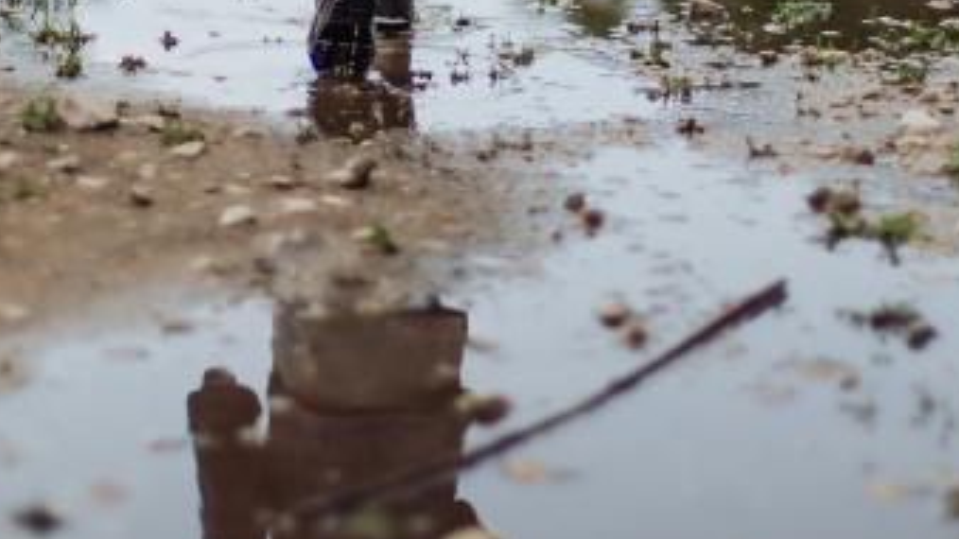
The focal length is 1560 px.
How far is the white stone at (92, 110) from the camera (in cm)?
405.5
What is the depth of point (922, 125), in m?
4.178
